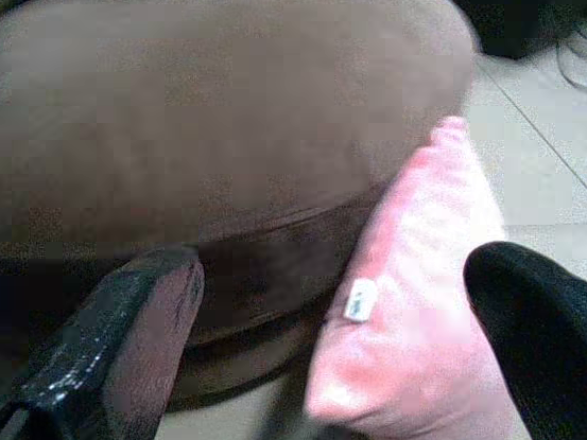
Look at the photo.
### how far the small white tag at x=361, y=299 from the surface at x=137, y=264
26.7cm

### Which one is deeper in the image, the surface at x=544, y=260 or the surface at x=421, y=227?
the surface at x=421, y=227

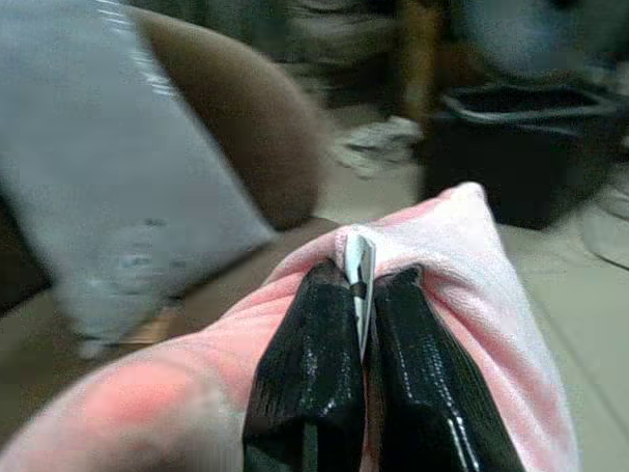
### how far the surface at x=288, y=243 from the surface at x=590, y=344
74.1cm

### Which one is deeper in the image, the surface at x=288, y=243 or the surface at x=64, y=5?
the surface at x=288, y=243

